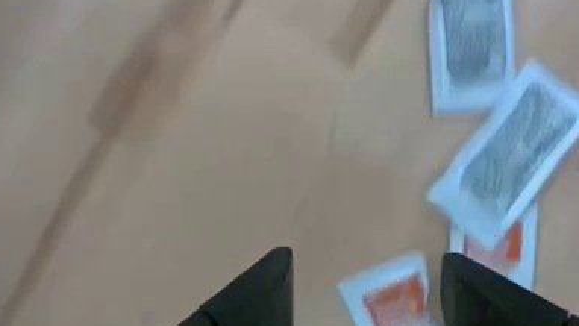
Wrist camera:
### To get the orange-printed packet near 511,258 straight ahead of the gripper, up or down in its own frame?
down

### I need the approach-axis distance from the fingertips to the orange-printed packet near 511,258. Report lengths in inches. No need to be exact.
2 inches

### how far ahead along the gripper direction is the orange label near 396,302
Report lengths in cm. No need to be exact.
5 centimetres

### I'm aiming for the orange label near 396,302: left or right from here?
right

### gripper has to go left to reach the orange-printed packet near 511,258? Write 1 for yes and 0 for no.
0

